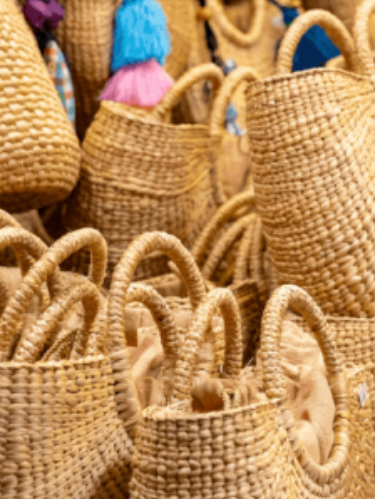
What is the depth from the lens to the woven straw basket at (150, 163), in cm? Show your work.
Edge pixels: (191, 68), (190, 244)
True size parallel to the image plane ≈ 23.7 cm
Size in the image = √((191 − 190)² + (244 − 68)²) = 176 px
Focal length ≈ 950 px
Depth = focal length × true size ÷ size in the image = 950 × 23.7 ÷ 176 = 127.9 cm
